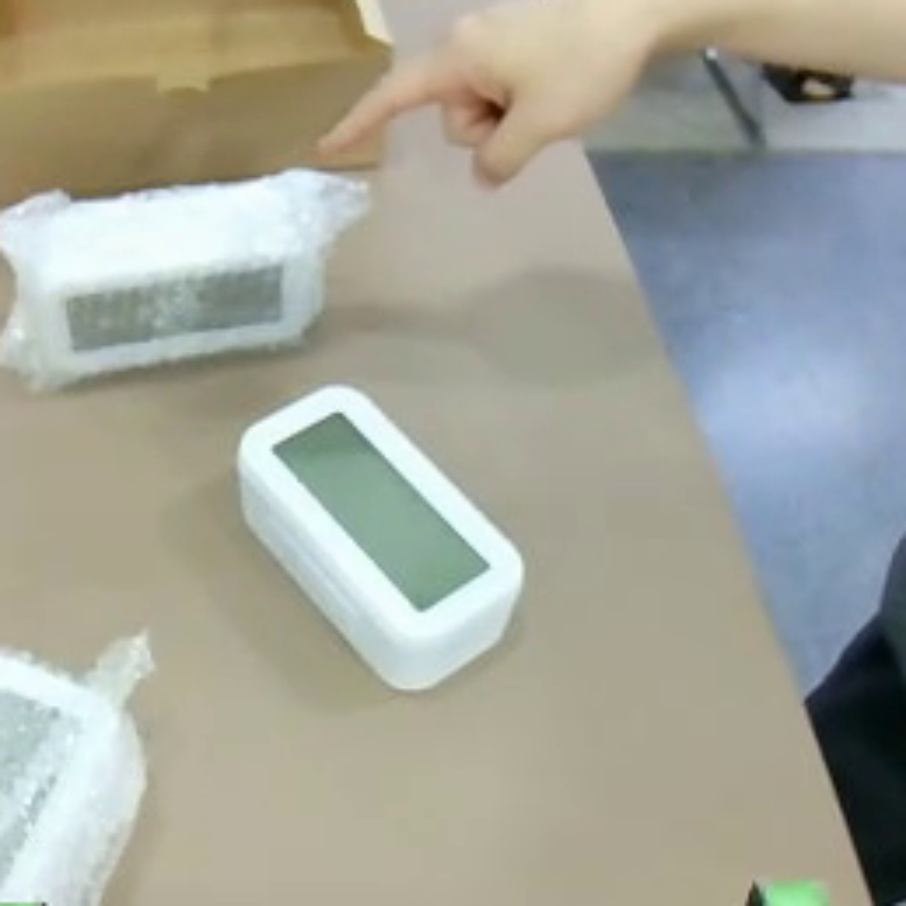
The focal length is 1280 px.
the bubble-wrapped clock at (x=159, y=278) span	15.3 cm
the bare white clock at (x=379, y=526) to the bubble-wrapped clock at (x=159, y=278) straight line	16.7 cm
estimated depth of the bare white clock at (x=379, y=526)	54.8 cm
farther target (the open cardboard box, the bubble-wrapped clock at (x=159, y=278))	The open cardboard box
